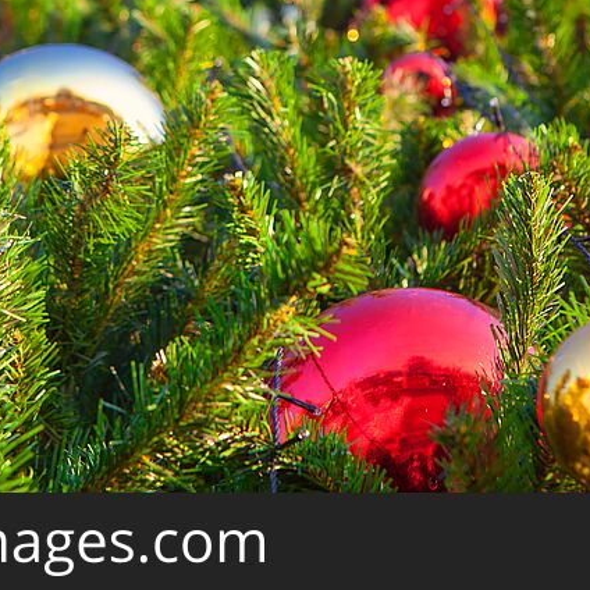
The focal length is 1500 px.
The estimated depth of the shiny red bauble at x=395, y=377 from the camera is 92cm.
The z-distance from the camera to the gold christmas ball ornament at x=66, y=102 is 121cm.
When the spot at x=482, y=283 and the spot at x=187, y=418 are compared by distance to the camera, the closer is the spot at x=187, y=418.
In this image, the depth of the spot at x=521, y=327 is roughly 93cm.
